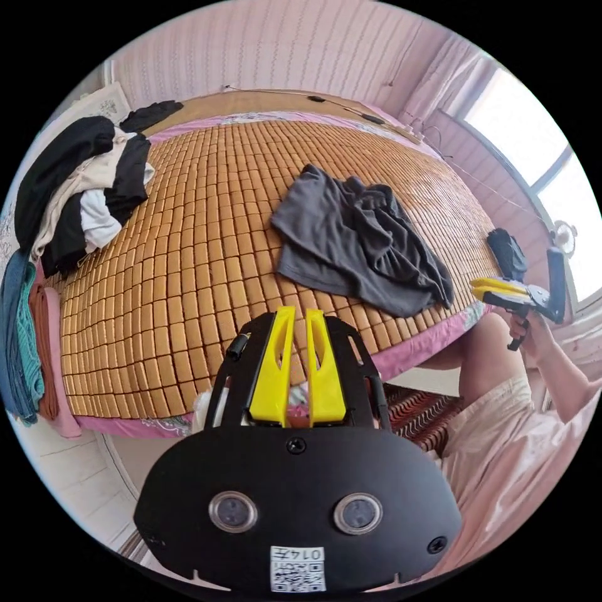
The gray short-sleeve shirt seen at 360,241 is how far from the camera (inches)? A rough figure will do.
13
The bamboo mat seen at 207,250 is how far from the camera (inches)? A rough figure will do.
10
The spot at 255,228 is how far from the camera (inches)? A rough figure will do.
11
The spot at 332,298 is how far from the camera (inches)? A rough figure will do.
11
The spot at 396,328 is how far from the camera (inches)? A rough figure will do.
11
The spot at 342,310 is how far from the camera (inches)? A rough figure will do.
11
